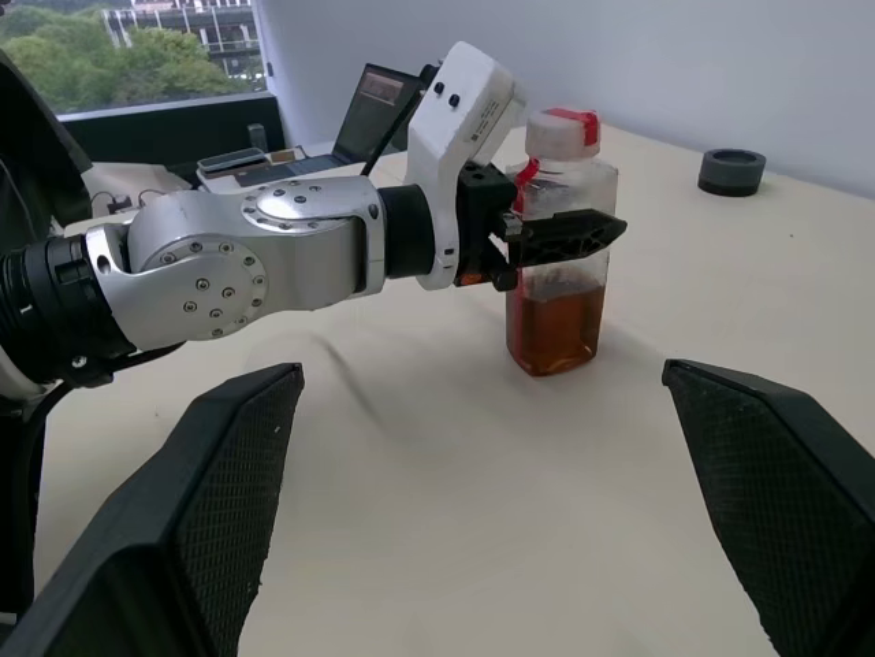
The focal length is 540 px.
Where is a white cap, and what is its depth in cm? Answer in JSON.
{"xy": [563, 136], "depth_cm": 27.8}
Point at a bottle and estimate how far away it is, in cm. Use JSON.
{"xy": [557, 300], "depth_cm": 31.8}
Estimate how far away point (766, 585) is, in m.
0.073
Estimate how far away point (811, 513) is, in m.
0.065
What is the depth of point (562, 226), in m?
0.285
